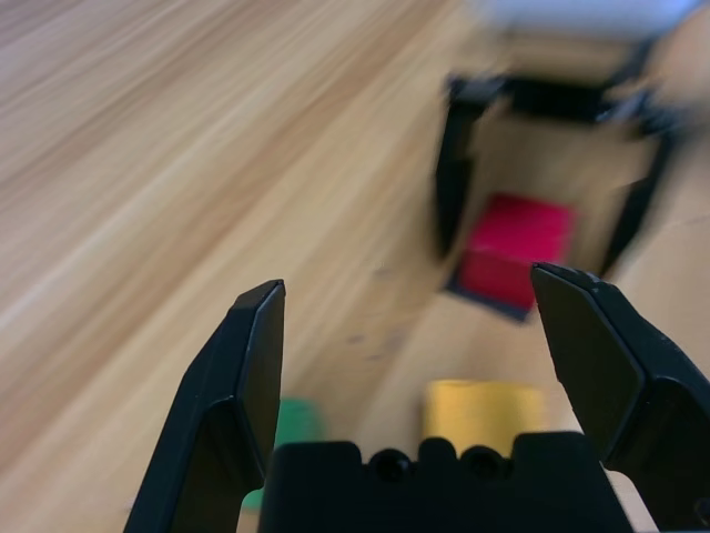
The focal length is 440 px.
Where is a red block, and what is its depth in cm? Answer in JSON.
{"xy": [518, 232], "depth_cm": 22.2}
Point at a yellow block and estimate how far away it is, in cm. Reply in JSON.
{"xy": [496, 404], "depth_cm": 17.0}
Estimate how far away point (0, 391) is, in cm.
23.8
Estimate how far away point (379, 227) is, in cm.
27.6
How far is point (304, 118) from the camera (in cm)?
34.3
